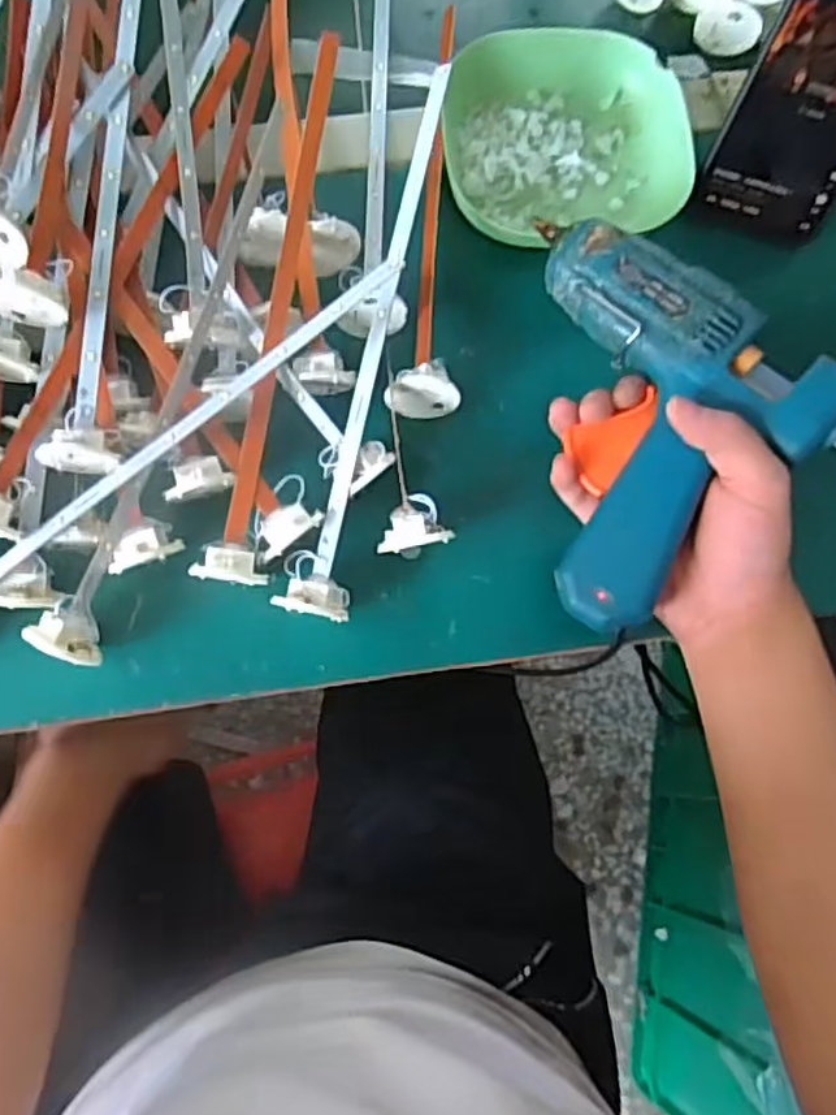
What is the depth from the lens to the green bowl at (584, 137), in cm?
47.6
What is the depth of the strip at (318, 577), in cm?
41.5
